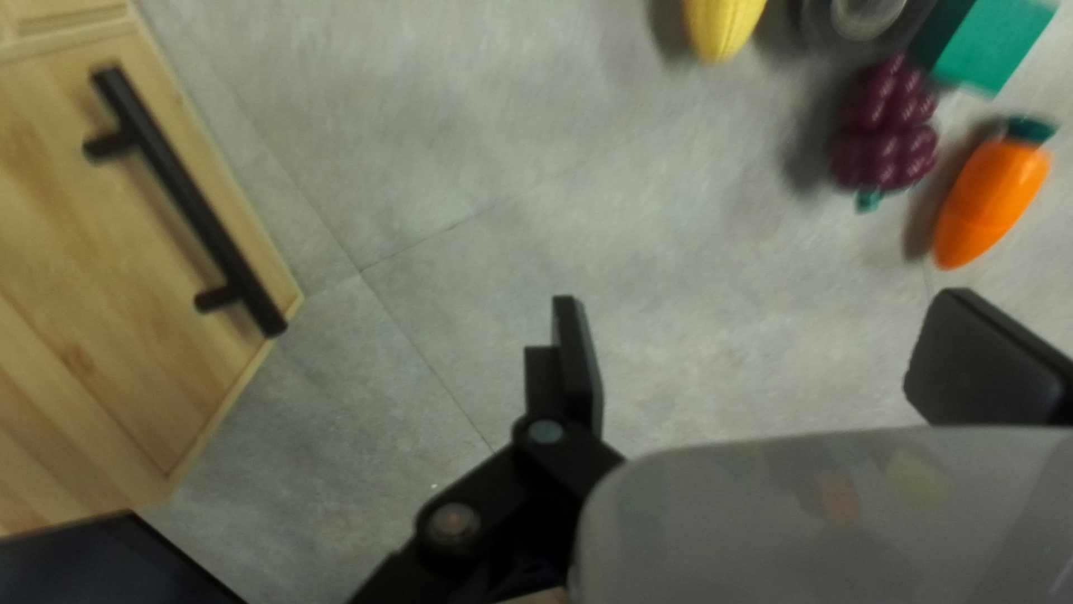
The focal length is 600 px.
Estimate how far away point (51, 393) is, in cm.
21.7
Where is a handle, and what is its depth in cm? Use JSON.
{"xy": [139, 133], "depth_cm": 24.0}
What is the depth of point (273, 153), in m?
0.34
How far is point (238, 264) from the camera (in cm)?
27.4
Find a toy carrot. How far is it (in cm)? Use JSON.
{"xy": [1003, 173], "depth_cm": 29.4}
